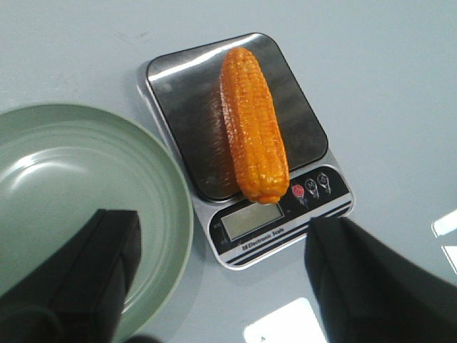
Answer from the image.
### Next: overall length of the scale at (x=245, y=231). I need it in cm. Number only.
19.6

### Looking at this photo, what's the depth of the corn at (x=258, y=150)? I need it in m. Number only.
0.264

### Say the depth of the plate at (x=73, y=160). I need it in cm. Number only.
29.5

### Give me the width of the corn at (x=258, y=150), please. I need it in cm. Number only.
4.1

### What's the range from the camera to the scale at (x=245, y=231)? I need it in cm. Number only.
29.5

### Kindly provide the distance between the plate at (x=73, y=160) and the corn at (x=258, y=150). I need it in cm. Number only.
15.6

